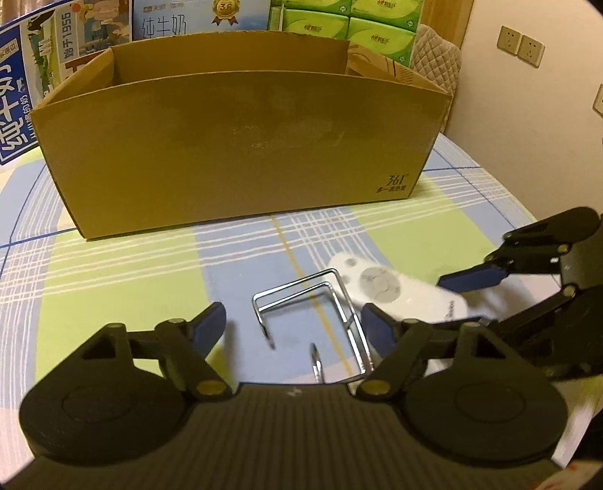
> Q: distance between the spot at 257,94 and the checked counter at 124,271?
approx 6.4 in
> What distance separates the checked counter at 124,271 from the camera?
Somewhere near 7.4 in.
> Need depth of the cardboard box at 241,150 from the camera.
Looks like 7.4 in.
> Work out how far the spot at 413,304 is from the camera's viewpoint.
The depth is 7.1 in.
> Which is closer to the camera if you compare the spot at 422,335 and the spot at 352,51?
Going with the spot at 422,335.
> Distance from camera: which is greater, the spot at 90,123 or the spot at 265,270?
Probably the spot at 265,270.
